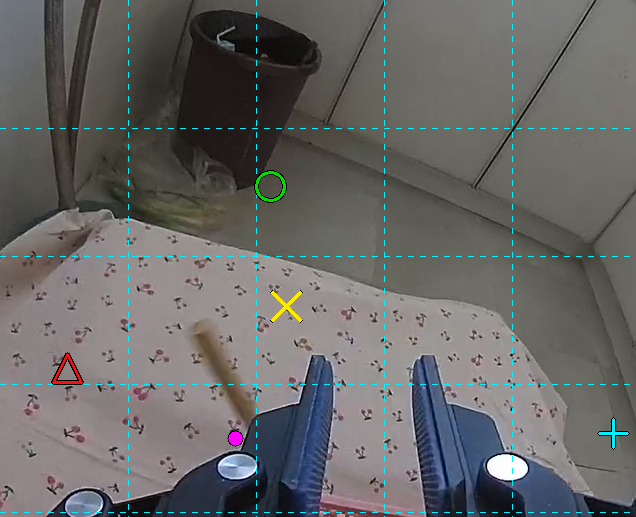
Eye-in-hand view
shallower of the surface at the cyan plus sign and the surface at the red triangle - The surface at the red triangle
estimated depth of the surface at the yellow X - 48.2 centimetres
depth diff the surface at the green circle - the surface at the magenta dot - 71.1 centimetres
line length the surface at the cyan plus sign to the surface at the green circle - 91.8 centimetres
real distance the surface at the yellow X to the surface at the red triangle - 21.5 centimetres
